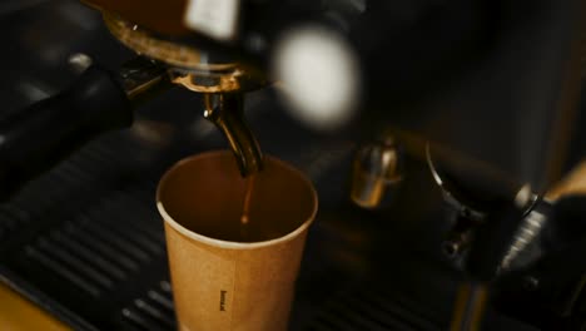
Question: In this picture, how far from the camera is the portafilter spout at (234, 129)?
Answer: 23.4 inches

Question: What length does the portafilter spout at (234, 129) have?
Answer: 1.8 inches

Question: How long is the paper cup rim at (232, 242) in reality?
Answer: 3.1 inches

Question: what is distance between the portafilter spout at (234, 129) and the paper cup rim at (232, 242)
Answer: 2.3 inches

